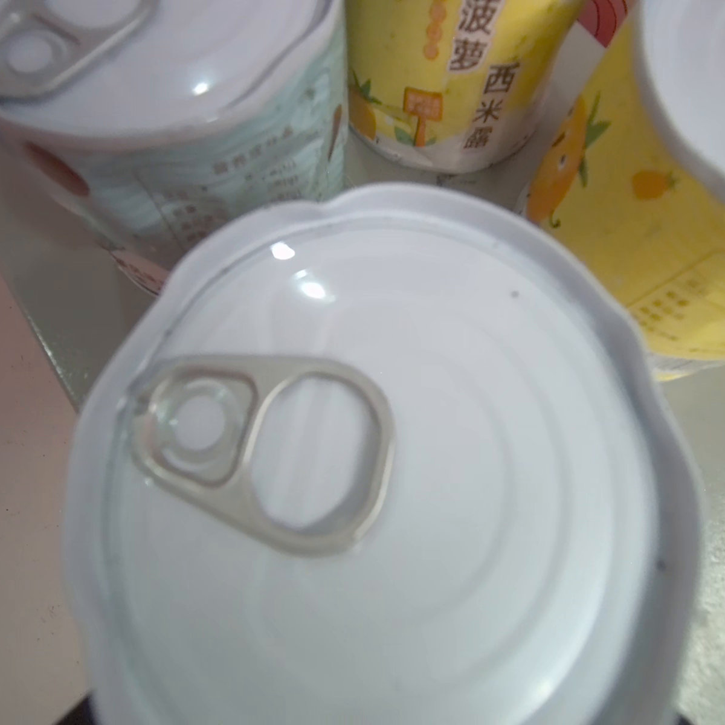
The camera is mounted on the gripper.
Tell me how much farther the gripper must advance to line up with the pale blue can at x=159, y=94. Answer in centimetres. Answer in a sentence.
Answer: I'd say 1.4 cm.
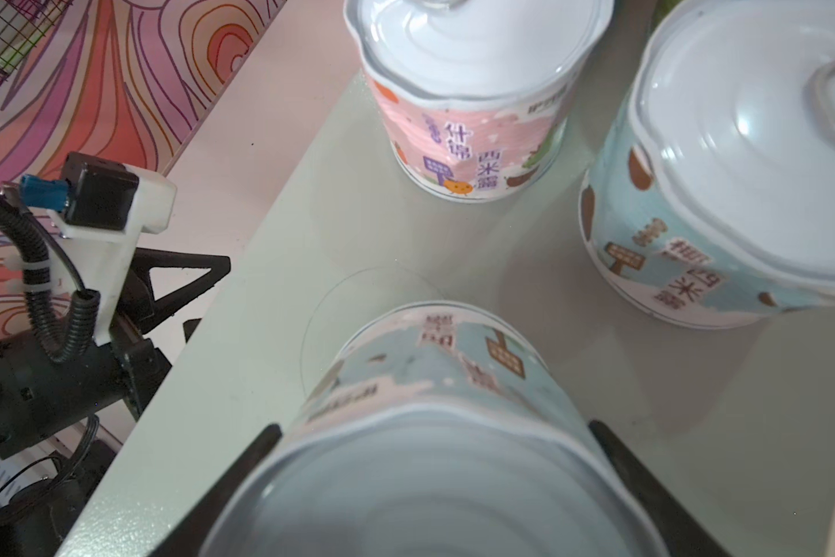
Tell me how much farther the gripper must advance to line up with the pale blue can at x=782, y=166. Answer in centimetres. Answer in a sentence.
Answer: I'd say 1.7 cm.
